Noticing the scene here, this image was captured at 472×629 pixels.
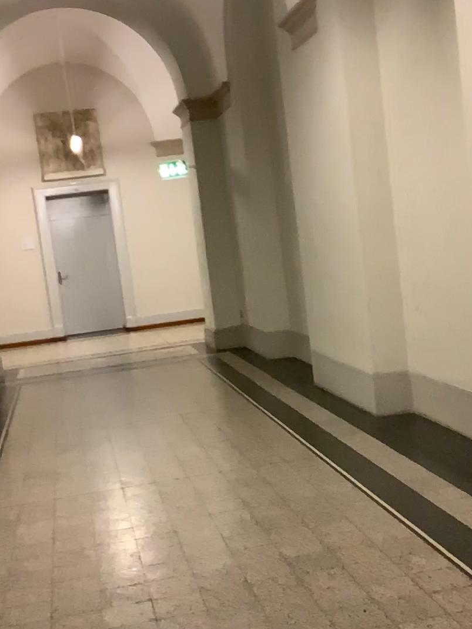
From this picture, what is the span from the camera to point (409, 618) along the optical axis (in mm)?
3310

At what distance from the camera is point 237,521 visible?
4613mm

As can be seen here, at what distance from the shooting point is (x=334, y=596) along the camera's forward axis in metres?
3.58

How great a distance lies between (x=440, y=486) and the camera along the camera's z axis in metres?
4.76

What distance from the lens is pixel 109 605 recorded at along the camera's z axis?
12.2 ft
